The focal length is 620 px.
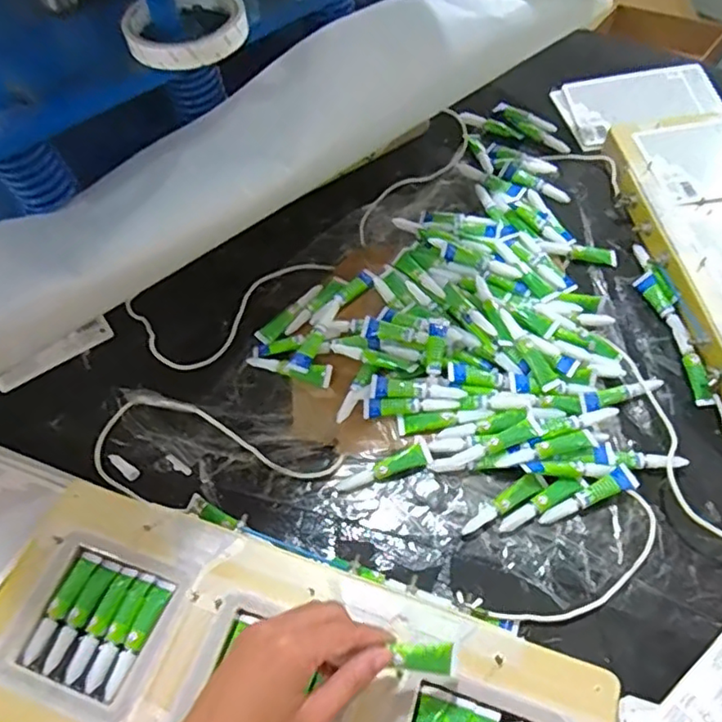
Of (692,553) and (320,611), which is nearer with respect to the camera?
(320,611)

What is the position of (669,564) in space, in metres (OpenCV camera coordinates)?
(0.235, 0.155, 0.463)

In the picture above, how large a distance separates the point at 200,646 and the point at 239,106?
0.409 metres

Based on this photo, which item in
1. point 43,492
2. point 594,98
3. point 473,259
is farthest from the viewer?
point 594,98

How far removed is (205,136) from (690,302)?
447mm

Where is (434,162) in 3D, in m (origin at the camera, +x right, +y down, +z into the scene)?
(0.085, -0.229, 0.725)

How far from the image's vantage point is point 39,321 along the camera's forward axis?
1.472 feet

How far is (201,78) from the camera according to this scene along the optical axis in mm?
491

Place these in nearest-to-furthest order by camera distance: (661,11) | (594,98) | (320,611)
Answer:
(320,611), (594,98), (661,11)

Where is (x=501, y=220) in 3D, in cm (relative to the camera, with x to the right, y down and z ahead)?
(14.9, -14.9, 66.2)

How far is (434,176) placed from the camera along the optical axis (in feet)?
2.336

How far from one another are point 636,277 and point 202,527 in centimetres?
47.3

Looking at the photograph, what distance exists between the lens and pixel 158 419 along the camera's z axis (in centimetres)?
55.8

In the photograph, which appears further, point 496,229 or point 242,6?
point 496,229

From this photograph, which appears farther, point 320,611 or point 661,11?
point 661,11

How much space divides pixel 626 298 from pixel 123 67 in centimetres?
48.5

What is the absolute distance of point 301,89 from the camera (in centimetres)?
50.7

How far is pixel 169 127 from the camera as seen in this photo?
50.0 centimetres

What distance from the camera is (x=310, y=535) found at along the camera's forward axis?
1.635ft

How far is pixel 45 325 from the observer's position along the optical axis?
0.452 metres

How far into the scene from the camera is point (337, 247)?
65.8cm

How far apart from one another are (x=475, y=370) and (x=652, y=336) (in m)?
0.182

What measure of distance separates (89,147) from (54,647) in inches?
14.23
